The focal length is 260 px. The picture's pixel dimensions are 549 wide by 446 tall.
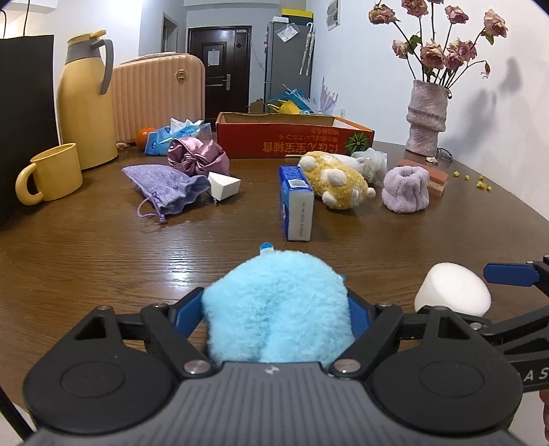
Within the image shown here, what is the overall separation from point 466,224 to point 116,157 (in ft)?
2.322

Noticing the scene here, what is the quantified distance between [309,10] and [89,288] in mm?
3847

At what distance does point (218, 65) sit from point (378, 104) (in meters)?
3.871

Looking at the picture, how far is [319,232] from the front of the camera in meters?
0.269

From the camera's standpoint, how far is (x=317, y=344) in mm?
106

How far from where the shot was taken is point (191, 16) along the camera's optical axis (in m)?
3.336

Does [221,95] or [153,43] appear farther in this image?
[221,95]

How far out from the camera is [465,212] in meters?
0.347

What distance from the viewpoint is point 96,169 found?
1.442ft

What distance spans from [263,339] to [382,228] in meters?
0.223

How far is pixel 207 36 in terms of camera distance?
3.635 metres

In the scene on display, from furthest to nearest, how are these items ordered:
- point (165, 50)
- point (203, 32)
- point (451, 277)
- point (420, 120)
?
point (203, 32) > point (165, 50) > point (420, 120) > point (451, 277)

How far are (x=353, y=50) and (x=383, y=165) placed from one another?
1.785 metres

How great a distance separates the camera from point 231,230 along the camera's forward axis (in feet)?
0.861

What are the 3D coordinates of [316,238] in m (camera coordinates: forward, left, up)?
(0.258, -0.044, -0.009)

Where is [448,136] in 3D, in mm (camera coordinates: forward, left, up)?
(786, -688, 363)

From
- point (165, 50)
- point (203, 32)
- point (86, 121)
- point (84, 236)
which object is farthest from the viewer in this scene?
point (203, 32)

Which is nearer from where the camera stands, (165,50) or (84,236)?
(84,236)

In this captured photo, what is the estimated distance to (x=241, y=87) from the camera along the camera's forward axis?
4287 mm

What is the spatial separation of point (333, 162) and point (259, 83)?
477.7 centimetres

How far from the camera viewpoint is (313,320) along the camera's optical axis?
0.372 feet

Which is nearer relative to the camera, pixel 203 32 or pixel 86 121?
pixel 86 121

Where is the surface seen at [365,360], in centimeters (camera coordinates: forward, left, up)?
(6.2, -2.6, -3.7)
